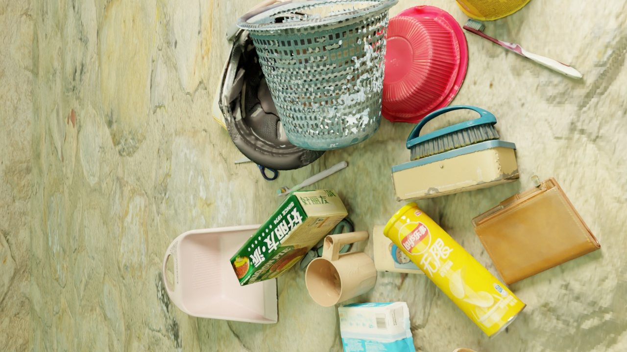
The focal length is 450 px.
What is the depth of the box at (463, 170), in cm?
65.4
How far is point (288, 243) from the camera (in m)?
0.828
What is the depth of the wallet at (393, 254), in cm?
75.5
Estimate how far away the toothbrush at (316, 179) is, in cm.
90.2
